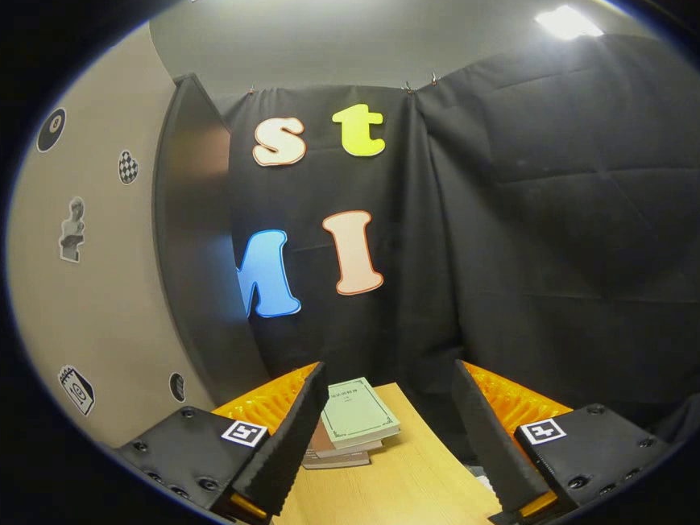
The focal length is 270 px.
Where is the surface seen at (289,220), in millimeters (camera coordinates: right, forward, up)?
(-183, 750, 141)

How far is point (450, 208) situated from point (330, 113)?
22.74 inches

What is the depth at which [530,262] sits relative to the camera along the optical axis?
0.533 m

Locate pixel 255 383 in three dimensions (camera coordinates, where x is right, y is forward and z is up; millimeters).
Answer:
(-223, 496, -305)

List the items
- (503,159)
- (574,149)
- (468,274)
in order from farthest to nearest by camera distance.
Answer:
(468,274) > (503,159) > (574,149)

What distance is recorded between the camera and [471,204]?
67.3 cm

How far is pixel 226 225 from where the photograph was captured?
20.64 inches

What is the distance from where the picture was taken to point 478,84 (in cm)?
57.7

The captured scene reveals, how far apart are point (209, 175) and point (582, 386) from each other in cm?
103.7

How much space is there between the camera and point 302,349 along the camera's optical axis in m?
0.753

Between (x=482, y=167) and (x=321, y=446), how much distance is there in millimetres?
924

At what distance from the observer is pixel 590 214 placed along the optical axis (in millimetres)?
377

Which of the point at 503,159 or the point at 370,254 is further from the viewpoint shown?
the point at 370,254

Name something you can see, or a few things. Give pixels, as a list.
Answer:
- light wooden desk (395, 487)

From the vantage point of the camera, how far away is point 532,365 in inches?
20.53

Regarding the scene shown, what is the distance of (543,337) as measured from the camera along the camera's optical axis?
1.651 ft

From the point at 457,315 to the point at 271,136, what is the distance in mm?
890

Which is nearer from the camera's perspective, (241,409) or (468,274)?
(241,409)
